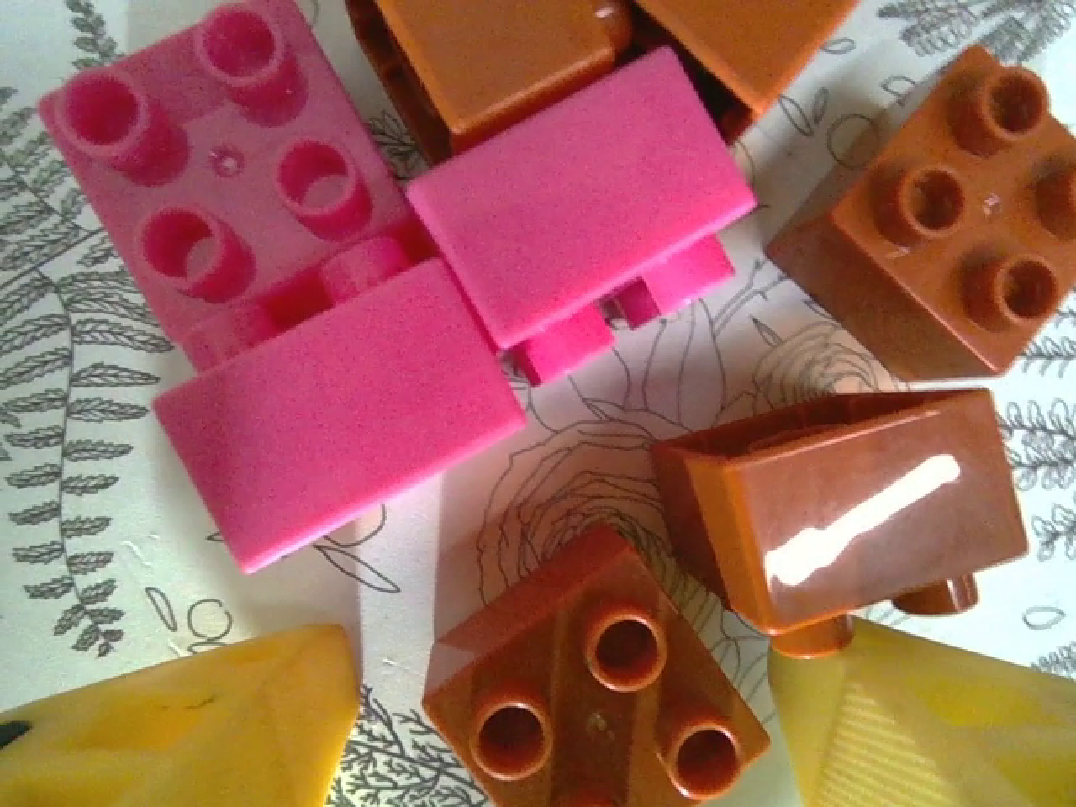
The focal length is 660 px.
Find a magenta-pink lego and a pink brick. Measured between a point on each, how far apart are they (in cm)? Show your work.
Magenta-pink lego: pixel (602, 194), depth: about 6.6 cm
Pink brick: pixel (219, 150), depth: about 7.3 cm
Gap in the image plane: about 4.3 cm
Depth gap = 7.3 - 6.6 = 0.7 cm
Total distance = sqrt(gap in the image plane^2 + depth gap^2) = sqrt(4.3^2 + 0.7^2) = 4.4 cm
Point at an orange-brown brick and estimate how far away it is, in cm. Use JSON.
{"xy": [577, 693], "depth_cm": 7.8}
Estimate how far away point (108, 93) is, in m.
0.070
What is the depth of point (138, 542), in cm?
9.1
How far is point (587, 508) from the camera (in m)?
0.098
